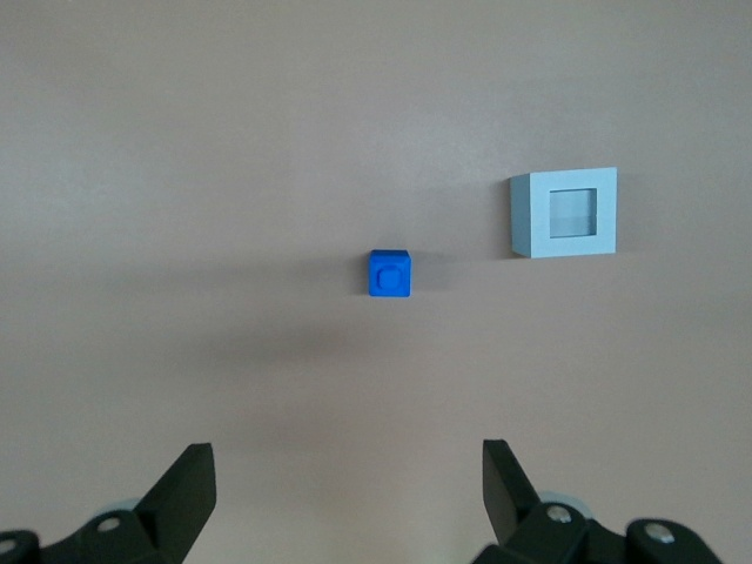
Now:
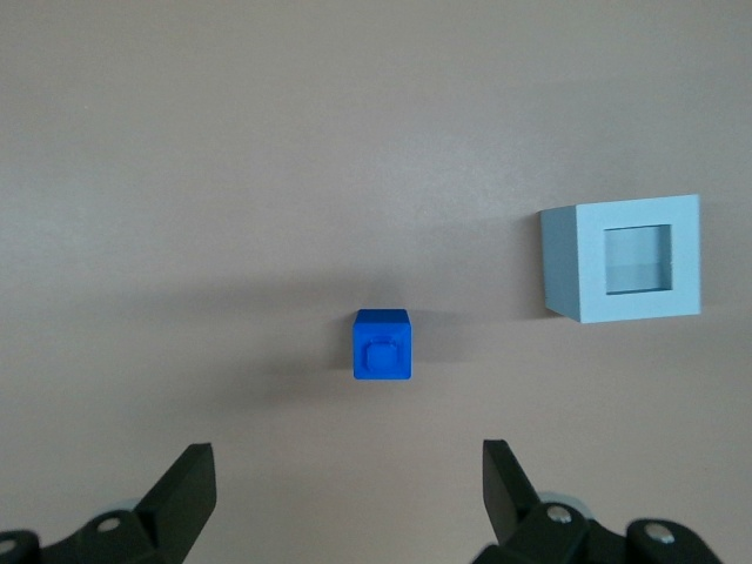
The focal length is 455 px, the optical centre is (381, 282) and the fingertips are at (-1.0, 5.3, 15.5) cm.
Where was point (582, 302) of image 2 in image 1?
[532, 243]
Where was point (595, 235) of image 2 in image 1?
[542, 195]
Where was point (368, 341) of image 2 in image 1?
[380, 268]
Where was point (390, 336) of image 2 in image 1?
[396, 265]
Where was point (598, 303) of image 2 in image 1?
[544, 244]
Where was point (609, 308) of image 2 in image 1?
[551, 247]
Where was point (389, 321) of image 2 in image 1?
[395, 255]
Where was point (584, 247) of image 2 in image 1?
[535, 203]
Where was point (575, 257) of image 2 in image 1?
[529, 211]
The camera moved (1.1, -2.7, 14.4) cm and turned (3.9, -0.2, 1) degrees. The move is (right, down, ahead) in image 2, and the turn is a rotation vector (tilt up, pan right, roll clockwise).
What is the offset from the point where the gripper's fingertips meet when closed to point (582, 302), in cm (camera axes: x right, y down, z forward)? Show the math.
In image 1: (532, 243)
Lens distortion: small
Without the rotation = (532, 243) rotated by (-3.9, 0.2, -1) degrees = (533, 271)
Disparity in x = 533 - 582 = -49 px
Pixels from centre = 533 - 381 = 152 px
Depth = (focal length * move right - pixels from centre * move ahead) / disparity = (455 * 1.1 - 152 * 14.4) / (-49) = (500.5 - 2188.8) / (-49) = -1688.3 / (-49) = 34.5 cm
Right of the camera: about 15.4 cm
Down from the camera: about 1.5 cm
Offset = (right, down, depth) - fingertips = (15.4, 1.5, 34.5) - (-1.0, 5.3, 15.5) = (16.4, -3.8, 19.0) cm
If I closed now, would that point be between the fingertips? no
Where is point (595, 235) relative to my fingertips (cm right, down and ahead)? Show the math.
In image 1: (542, 195)
Lens distortion: small
Without the rotation = (542, 195) rotated by (-3.9, 0.2, -1) degrees = (541, 224)
Disparity in x = 541 - 595 = -54 px
Pixels from centre = 541 - 381 = 160 px
Depth = (focal length * move right - pixels from centre * move ahead) / disparity = (455 * 1.1 - 160 * 14.4) / (-54) = (500.5 - 2304) / (-54) = -1803.5 / (-54) = 33.4 cm
Right of the camera: about 15.8 cm
Down from the camera: about -3.5 cm
Offset = (right, down, depth) - fingertips = (15.8, -3.5, 33.4) - (-1.0, 5.3, 15.5) = (16.8, -8.8, 17.9) cm
If I closed now, would that point be between the fingertips? no
